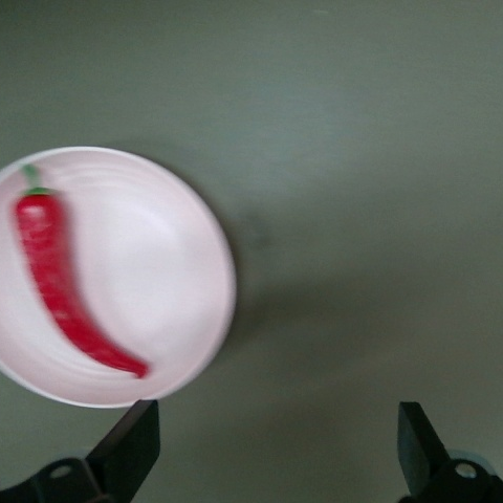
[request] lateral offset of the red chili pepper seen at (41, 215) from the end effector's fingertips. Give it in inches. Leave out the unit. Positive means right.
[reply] -7.1
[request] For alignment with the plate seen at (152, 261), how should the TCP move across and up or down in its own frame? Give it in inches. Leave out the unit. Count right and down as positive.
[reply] -4.3, -1.8
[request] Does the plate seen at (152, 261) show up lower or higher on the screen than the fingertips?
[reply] higher
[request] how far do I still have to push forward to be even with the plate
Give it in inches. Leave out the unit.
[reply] 6.1
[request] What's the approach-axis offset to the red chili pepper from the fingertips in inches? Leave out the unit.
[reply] 5.2
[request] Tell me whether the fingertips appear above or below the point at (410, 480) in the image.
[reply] above
